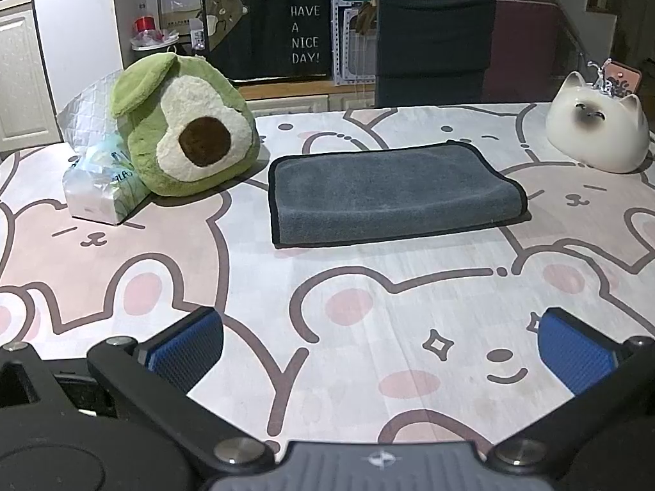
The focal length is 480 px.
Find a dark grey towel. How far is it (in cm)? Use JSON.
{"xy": [444, 187], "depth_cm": 59.9}
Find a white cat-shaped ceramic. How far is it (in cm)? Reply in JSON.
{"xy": [593, 127], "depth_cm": 66.0}
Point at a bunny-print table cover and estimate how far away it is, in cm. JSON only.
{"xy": [412, 338], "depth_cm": 41.4}
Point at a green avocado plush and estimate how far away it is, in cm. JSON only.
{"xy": [187, 127], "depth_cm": 55.4}
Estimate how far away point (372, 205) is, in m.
0.562
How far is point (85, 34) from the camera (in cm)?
184.7
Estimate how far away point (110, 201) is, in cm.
51.1
